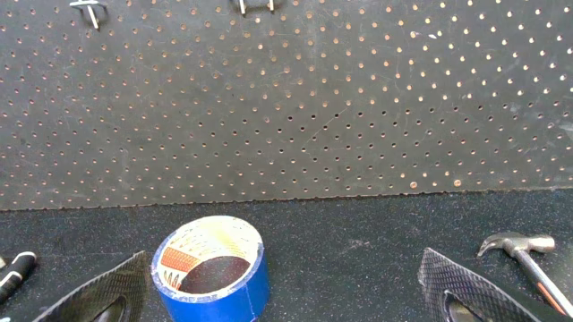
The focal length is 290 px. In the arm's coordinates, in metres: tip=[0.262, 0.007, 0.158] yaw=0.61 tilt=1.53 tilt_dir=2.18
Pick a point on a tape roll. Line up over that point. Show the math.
Tape roll: pixel (212, 266)
Going straight down, the gripper lands: below the picture
Error right in the picture ≈ -0.090 m
Error up in the picture ≈ 0.133 m
Picture right, in the arm's axes = (cos(yaw), sin(yaw)) = (cos(0.61), sin(0.61)) = (0.820, 0.573)
Picture up, in the arm's axes = (-sin(yaw), cos(yaw)) = (-0.573, 0.820)
Move = error right × picture right + error up × picture up = -0.090 × (0.820, 0.573) + 0.133 × (-0.573, 0.820) = (-0.150, 0.057) m
New position = tip + move = (0.262, 0.007) + (-0.150, 0.057) = (0.112, 0.064) m
Length of the move = √((-0.150)² + 0.057²) = 0.160 m
Lined up before the move (within 0.02 m)? 0.160 ≥ 0.02, so no
